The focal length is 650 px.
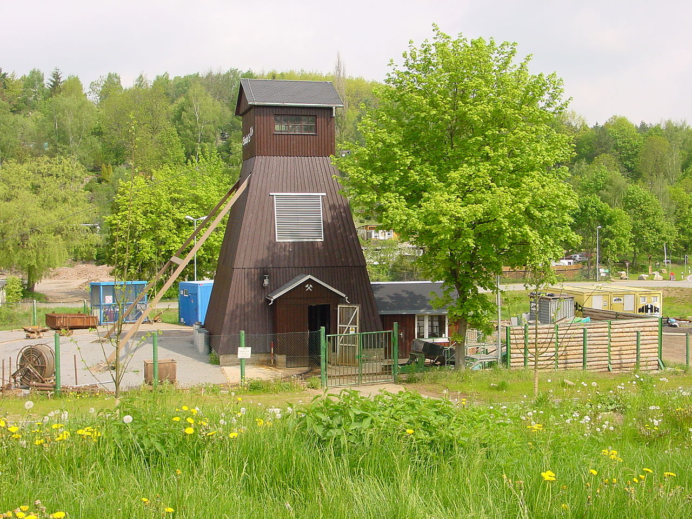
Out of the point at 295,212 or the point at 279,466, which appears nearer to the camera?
the point at 279,466

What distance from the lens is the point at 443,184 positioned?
19000 millimetres

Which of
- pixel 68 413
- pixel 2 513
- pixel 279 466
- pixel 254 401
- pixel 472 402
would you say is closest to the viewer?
pixel 2 513

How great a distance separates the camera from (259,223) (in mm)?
23797

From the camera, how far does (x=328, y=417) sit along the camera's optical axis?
23.6 ft

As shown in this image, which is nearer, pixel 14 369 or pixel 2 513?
pixel 2 513

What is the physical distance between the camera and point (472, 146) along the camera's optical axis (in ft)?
63.9

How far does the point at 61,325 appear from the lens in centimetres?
3189

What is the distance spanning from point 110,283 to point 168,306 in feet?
24.3

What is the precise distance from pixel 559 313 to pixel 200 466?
30.9 metres

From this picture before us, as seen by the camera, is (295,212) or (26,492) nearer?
(26,492)

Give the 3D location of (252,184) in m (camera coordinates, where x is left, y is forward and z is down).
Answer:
(3.46, 24.31, -2.80)

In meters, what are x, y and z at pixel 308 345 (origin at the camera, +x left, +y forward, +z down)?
(1.31, 22.89, 3.02)

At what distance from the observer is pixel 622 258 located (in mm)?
75812

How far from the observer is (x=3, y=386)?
16.9 m

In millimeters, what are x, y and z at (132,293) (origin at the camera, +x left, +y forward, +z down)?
(12476, 38281, 1977)

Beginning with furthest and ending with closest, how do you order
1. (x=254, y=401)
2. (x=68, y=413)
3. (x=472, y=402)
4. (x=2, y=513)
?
(x=254, y=401), (x=472, y=402), (x=68, y=413), (x=2, y=513)

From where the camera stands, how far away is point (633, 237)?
70.8 m

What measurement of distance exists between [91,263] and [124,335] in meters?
57.0

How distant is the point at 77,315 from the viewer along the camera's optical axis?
32438 millimetres

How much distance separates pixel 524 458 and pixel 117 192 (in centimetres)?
7383

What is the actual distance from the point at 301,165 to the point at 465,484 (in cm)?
1981

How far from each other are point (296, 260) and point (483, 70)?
9125mm
